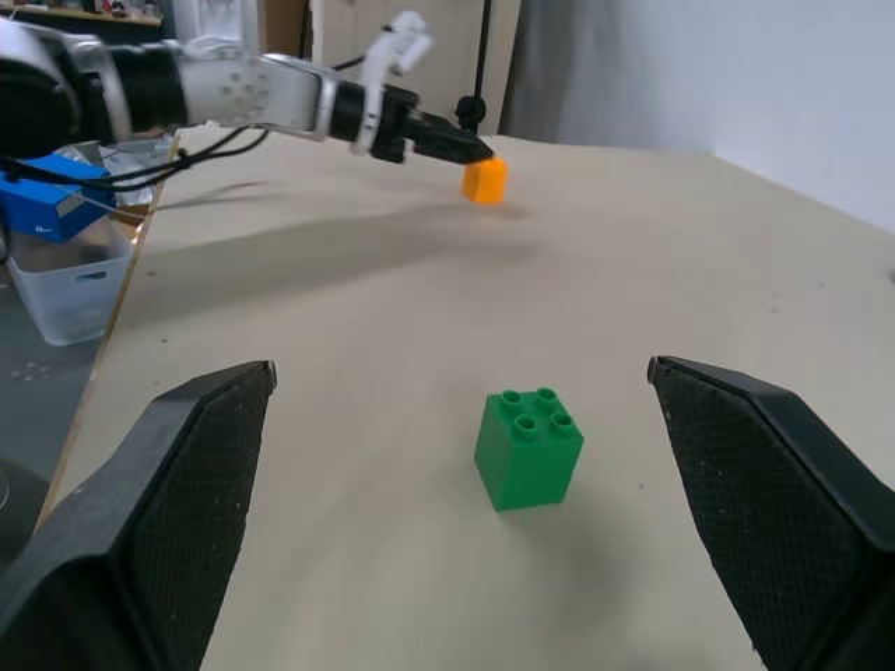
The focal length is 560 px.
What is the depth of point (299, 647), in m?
0.171
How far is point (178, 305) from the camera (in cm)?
33.0
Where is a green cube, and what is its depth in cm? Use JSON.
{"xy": [529, 448], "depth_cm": 21.3}
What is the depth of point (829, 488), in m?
0.061
